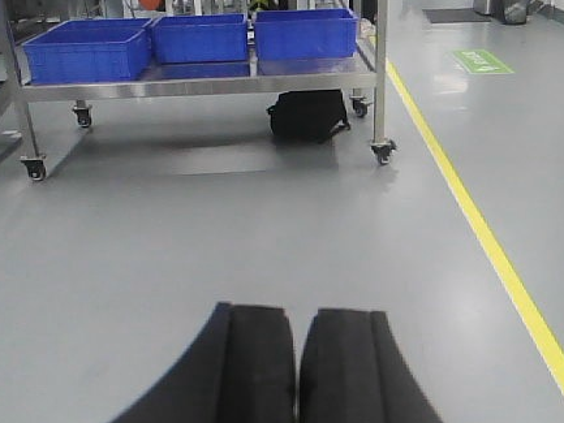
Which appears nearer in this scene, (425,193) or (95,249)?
(95,249)

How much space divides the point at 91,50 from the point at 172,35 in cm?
42.2

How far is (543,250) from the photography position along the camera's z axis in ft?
6.486

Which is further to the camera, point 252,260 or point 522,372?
point 252,260

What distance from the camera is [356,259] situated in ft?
6.414

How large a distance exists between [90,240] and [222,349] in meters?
2.141

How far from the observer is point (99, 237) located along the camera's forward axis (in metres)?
2.166

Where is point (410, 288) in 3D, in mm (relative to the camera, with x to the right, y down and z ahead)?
(365, 217, 1808)

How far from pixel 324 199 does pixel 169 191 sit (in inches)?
24.02

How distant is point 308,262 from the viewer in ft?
6.424

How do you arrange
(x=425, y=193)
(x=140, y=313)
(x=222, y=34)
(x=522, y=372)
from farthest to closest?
(x=222, y=34)
(x=425, y=193)
(x=140, y=313)
(x=522, y=372)

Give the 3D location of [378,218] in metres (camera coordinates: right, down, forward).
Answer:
(0.334, 0.022, 2.206)

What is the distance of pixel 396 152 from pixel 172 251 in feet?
3.823

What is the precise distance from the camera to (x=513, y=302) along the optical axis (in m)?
1.727

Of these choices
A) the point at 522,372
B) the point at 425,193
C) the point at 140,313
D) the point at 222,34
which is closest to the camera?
the point at 522,372

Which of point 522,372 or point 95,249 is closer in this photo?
point 522,372

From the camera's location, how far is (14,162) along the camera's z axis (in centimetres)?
287.6

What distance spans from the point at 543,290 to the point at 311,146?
1.343 metres

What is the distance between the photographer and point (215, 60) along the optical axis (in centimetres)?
284.1

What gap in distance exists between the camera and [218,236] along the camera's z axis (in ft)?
7.010

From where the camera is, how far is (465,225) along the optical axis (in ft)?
7.005

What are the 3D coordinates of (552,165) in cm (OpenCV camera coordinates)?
(108.1, -18.2, 256.3)

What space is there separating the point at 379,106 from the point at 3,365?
1635 millimetres
